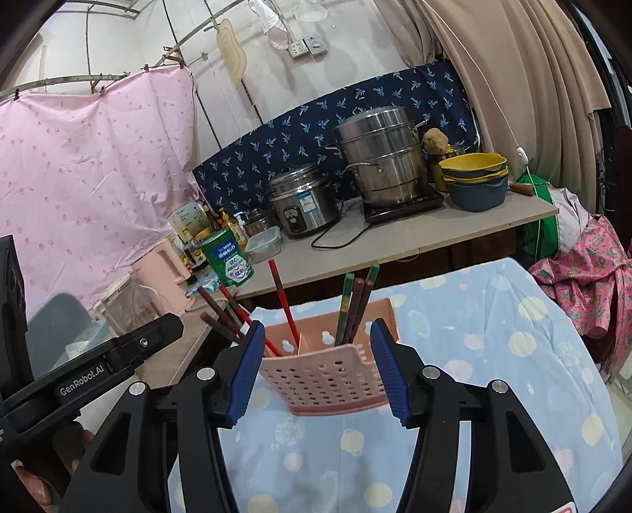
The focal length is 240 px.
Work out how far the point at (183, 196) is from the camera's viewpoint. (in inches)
The point at (183, 196) sits 44.1 inches from the camera.
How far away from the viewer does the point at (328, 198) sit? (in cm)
In this image, the depth of the point at (328, 198) is roughly 93.4 centimetres.
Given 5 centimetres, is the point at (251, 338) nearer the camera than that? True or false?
false
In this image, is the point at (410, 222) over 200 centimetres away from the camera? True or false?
false
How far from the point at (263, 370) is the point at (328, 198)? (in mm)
Measured point to point, the point at (328, 198) and the point at (263, 370) are 767 millimetres apart.
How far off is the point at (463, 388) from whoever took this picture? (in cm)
From the lens, the point at (463, 388) is about 6.6 centimetres away.
